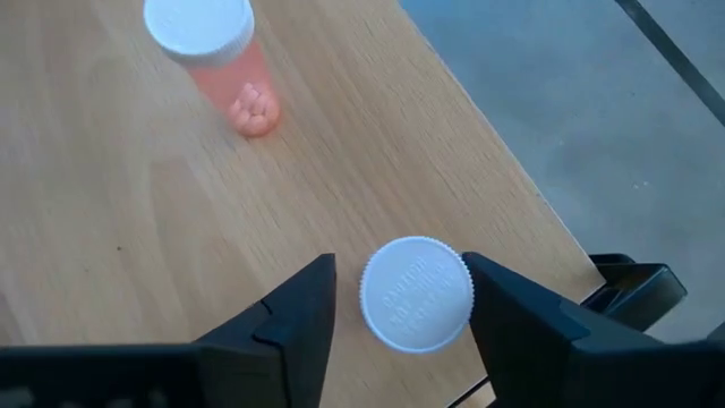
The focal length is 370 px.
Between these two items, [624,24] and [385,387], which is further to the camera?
[624,24]

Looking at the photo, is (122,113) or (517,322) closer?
(517,322)

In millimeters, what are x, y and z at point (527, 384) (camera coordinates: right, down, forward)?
(31, 35, 72)

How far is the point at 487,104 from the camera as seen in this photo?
1219 millimetres

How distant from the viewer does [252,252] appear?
0.476ft

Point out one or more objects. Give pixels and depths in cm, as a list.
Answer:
- white cap (416, 294): 8.5 cm

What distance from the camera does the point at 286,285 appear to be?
0.270 ft

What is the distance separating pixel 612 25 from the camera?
51.86 inches

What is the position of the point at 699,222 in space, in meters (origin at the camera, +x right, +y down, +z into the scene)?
(1.095, 0.061, 1.210)

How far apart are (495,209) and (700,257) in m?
1.466

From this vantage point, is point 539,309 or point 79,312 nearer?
point 539,309

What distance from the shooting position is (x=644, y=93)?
1.277m

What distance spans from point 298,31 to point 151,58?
0.064 metres

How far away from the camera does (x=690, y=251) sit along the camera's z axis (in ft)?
3.899

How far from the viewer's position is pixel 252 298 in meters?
0.142

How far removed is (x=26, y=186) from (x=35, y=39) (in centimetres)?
6.4

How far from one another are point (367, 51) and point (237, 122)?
66mm

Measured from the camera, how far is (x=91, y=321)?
13.5cm
